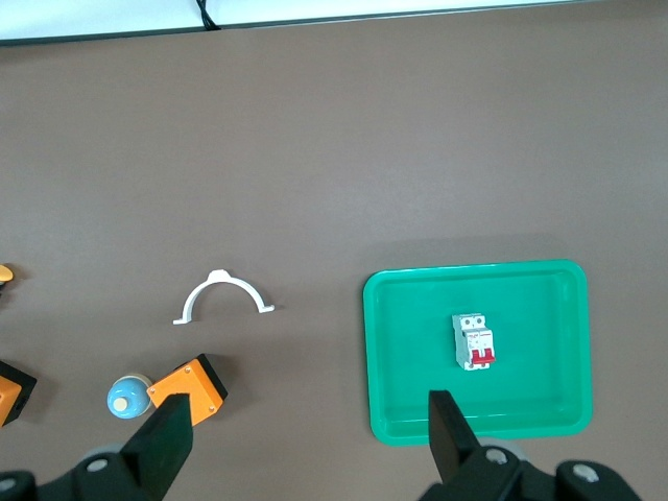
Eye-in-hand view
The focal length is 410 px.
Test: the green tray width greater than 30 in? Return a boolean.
False
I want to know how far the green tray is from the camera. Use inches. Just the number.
24.5
